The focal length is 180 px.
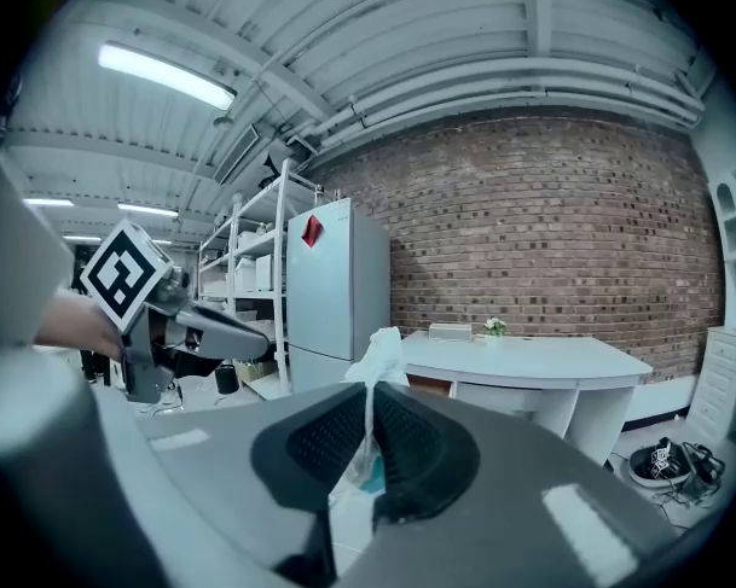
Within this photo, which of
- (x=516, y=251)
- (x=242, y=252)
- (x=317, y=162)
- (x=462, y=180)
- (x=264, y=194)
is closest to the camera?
(x=516, y=251)

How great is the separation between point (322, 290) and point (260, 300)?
1.620 metres

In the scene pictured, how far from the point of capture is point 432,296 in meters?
1.246

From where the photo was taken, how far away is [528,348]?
724 mm

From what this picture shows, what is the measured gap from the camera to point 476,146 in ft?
3.321

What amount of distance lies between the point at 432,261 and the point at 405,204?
509 mm

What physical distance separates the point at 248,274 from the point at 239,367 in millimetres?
919

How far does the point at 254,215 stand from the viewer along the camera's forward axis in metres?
1.630

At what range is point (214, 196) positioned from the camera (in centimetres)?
237.4

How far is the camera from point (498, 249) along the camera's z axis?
3.299 ft

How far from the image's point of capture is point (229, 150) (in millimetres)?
1514

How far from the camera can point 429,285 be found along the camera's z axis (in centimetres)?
125.4

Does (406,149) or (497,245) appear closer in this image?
(497,245)

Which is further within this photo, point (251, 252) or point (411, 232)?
point (251, 252)

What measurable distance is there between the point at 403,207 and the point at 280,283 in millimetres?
1069

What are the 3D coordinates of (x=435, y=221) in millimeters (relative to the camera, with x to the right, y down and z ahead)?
(487, -525, 1218)

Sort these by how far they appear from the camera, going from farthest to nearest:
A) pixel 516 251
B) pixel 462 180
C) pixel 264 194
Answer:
pixel 264 194
pixel 462 180
pixel 516 251

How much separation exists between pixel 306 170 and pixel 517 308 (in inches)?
100.68

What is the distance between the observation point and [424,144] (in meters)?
1.224

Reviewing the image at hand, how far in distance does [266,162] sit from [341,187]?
2.729 ft

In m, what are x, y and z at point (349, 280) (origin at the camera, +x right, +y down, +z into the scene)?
(-0.089, -0.065, 0.885)

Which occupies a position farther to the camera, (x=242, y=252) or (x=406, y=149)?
(x=242, y=252)

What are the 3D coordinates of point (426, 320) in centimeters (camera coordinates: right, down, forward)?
(41.8, 19.2, 127.0)
